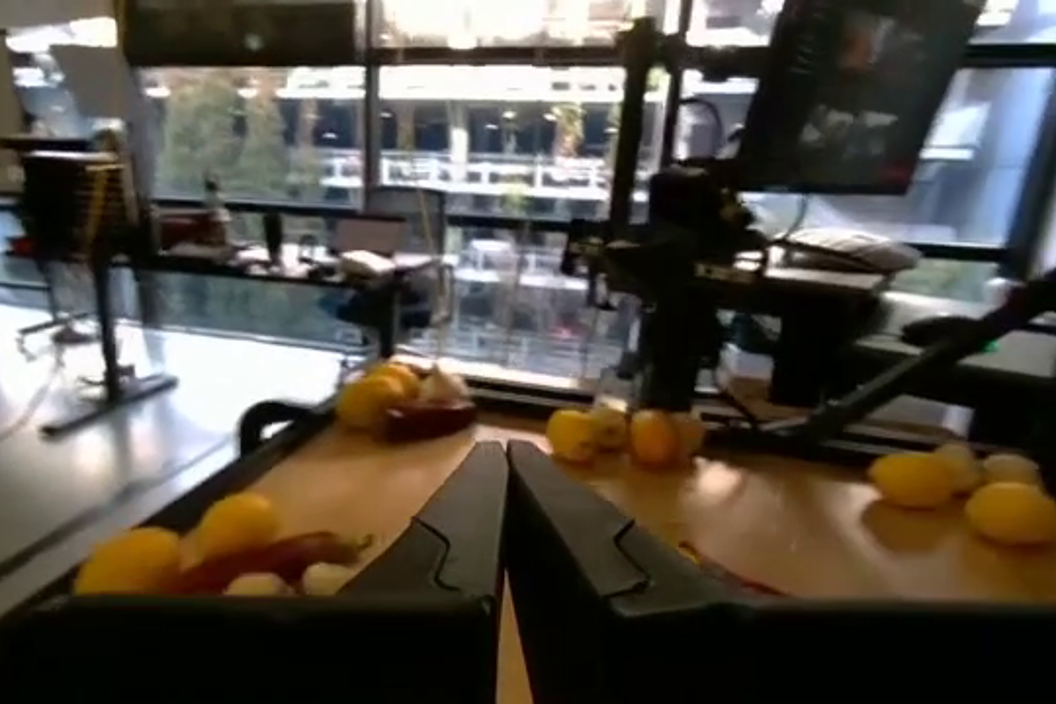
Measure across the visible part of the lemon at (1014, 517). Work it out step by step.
Physical size ≈ 4.9 cm
Opposite edges: (1014, 484), (1014, 544)
Size in the image = 544 - 484 = 60 px
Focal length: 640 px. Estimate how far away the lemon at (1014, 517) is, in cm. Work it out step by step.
Depth = focal length × physical size / size in the image = 640 × 4.9 / 60 = 52.3 cm
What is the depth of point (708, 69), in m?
1.11
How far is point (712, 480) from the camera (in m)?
0.62
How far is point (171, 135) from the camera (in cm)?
364.9
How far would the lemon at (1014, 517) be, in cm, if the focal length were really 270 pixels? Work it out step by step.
Depth = focal length × physical size / size in the image = 270 × 4.9 / 60 = 22.1 cm
